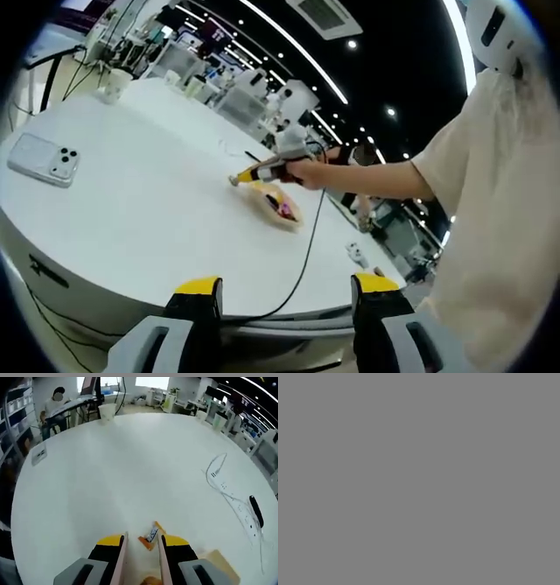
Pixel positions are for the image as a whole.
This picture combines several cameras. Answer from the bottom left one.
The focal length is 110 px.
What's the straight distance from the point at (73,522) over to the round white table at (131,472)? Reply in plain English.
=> The distance from the point at (73,522) to the round white table at (131,472) is 5.9 inches.
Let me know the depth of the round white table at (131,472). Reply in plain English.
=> The range from the camera to the round white table at (131,472) is 8.7 inches.
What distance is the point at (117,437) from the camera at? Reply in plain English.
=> The range from the camera to the point at (117,437) is 12.2 inches.
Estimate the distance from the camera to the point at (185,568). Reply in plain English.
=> The distance between the lens and the point at (185,568) is 1.8 inches.
